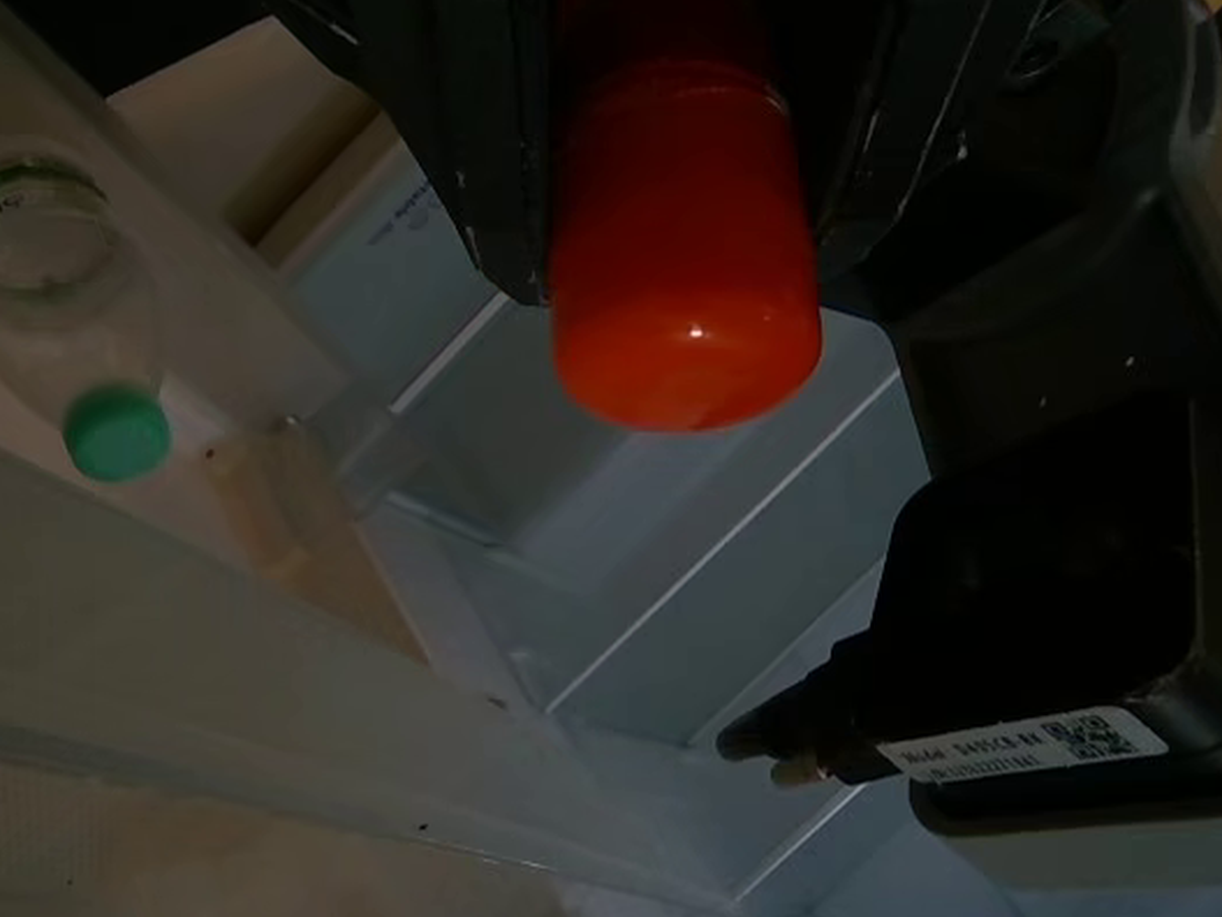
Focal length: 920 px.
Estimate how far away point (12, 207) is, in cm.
31.3
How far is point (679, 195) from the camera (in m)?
0.08
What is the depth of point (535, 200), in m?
0.08
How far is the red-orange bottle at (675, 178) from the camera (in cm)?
8.0
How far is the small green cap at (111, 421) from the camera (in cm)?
27.0
